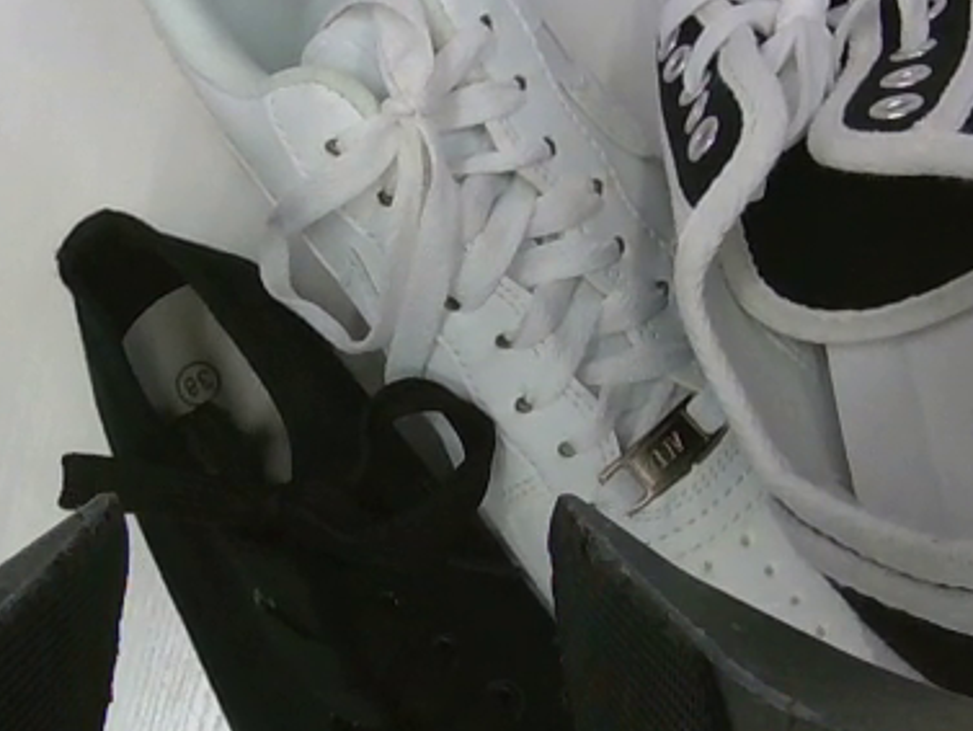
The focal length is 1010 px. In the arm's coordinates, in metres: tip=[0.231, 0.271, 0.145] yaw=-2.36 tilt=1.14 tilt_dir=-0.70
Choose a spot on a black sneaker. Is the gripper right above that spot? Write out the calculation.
Black sneaker: at (378, 652)
Where the gripper would land: (402, 566)
Offset right in the image ≈ -0.007 m
Offset up in the image ≈ -0.017 m
Image right, in the arm's axes = (cos(yaw), sin(yaw)) = (cos(-2.36), sin(-2.36)) = (-0.710, -0.704)
Image up, in the arm's axes = (-sin(yaw), cos(yaw)) = (0.704, -0.710)
Move = offset right · image right + offset up · image up = -0.007 · (-0.710, -0.704) + (-0.017) · (0.704, -0.710) = (-0.007, 0.017) m
Target = tip + move = (0.231, 0.271) + (-0.007, 0.017) = (0.224, 0.288) m
Distance to move = √((-0.007)² + 0.017²) = 0.018 m
Lined up (within 0.02 m)? 0.018 < 0.02, so yes
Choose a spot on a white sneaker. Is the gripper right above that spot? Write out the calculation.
White sneaker: at (429, 143)
Where the gripper would land: (402, 566)
Offset right in the image ≈ 0.014 m
Offset up in the image ≈ 0.074 m
Image right, in the arm's axes = (cos(yaw), sin(yaw)) = (cos(-2.36), sin(-2.36)) = (-0.710, -0.704)
Image up, in the arm's axes = (-sin(yaw), cos(yaw)) = (0.704, -0.710)
Move = offset right · image right + offset up · image up = 0.014 · (-0.710, -0.704) + 0.074 · (0.704, -0.710) = (0.042, -0.062) m
Target = tip + move = (0.231, 0.271) + (0.042, -0.062) = (0.273, 0.209) m
Distance to move = √(0.042² + (-0.062)²) = 0.075 m
Lined up (within 0.02 m)? 0.075 ≥ 0.02, so no
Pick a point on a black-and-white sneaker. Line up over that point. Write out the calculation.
Black-and-white sneaker: at (922, 86)
Where the gripper would land: (402, 566)
Offset right in the image ≈ 0.104 m
Offset up in the image ≈ 0.080 m
Image right, in the arm's axes = (cos(yaw), sin(yaw)) = (cos(-2.36), sin(-2.36)) = (-0.710, -0.704)
Image up, in the arm's axes = (-sin(yaw), cos(yaw)) = (0.704, -0.710)
Move = offset right · image right + offset up · image up = 0.104 · (-0.710, -0.704) + 0.080 · (0.704, -0.710) = (-0.018, -0.130) m
Target = tip + move = (0.231, 0.271) + (-0.018, -0.130) = (0.213, 0.141) m
Distance to move = √((-0.018)² + (-0.130)²) = 0.131 m
Lined up before moving (within 0.02 m)? 0.131 ≥ 0.02, so no
